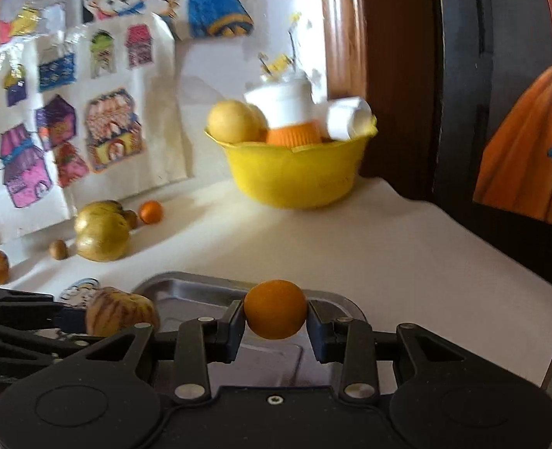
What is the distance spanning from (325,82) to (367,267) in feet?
0.999

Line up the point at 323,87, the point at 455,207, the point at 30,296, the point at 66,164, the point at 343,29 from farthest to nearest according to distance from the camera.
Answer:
the point at 455,207 > the point at 323,87 > the point at 343,29 > the point at 66,164 > the point at 30,296

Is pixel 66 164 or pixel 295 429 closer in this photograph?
pixel 295 429

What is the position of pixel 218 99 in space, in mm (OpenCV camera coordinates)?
(-86, -188, 406)

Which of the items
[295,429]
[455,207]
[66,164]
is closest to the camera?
[295,429]

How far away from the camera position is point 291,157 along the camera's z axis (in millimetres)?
290

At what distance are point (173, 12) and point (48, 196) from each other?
303 mm

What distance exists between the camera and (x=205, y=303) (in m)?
0.239

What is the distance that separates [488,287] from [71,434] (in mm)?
307

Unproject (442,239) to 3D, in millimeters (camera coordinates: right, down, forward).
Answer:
(186, 15, 288)

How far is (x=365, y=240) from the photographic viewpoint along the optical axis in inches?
11.83

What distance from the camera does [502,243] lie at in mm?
528

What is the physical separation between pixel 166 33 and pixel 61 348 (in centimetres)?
38.2

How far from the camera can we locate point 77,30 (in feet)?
0.789

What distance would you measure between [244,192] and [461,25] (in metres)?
0.510

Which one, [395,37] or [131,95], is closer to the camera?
[131,95]

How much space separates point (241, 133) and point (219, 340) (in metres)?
0.253

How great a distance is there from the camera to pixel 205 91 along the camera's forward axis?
39.0cm

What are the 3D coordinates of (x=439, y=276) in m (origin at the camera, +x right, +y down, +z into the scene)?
(0.156, 0.047, 0.243)

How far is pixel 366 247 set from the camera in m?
0.290

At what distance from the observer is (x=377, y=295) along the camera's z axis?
233 millimetres

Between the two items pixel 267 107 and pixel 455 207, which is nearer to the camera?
pixel 267 107

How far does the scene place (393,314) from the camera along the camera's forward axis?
8.44 inches
